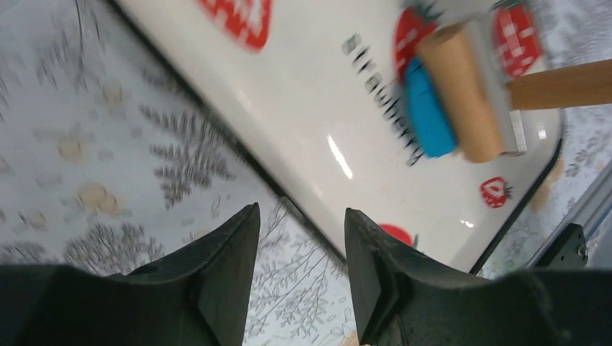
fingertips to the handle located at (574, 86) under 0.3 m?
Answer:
Yep
